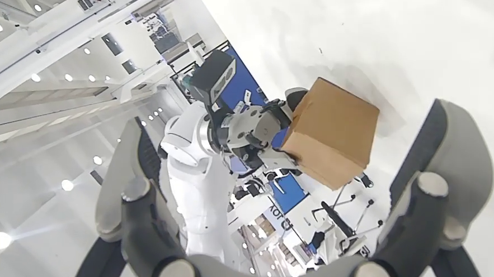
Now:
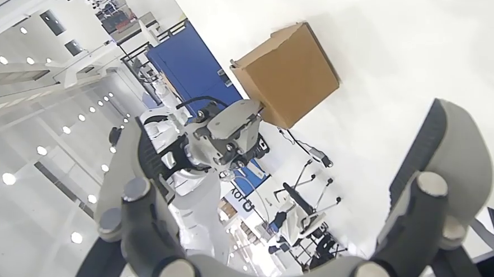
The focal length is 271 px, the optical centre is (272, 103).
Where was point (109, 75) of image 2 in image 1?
[160, 91]
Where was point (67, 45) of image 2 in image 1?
[124, 64]
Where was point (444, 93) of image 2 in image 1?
hidden
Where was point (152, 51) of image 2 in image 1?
[198, 70]
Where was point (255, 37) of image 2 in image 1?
[285, 59]
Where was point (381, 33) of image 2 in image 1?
[385, 56]
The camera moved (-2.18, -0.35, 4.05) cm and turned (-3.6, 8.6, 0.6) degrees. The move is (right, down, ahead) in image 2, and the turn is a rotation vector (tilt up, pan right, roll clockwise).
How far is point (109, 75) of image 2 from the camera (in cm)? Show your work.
Same point in image 1: (160, 91)
Lens distortion: too large to triangulate
Depth ~ 574.8 cm
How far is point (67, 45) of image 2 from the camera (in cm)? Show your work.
Same point in image 1: (124, 64)
Lens distortion: too large to triangulate
Depth ~ 523.7 cm
